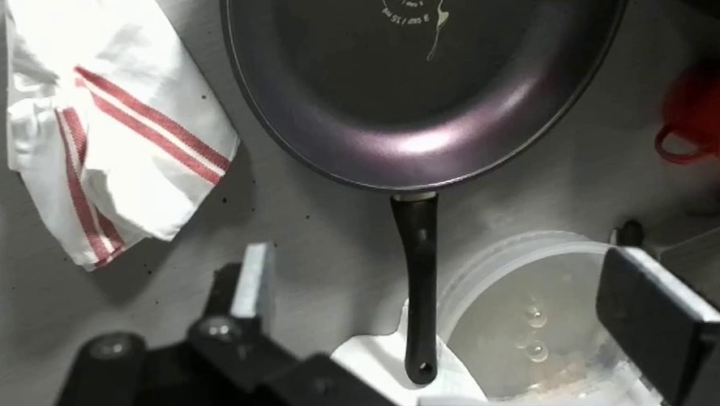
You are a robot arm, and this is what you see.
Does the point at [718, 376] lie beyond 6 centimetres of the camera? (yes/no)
Yes

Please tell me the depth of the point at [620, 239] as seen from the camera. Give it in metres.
0.646 metres

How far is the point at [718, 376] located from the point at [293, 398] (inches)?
2.7 inches

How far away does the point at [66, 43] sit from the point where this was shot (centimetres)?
41.4 centimetres

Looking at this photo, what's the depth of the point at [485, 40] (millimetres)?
508 millimetres

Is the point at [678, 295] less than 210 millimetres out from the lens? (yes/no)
Yes

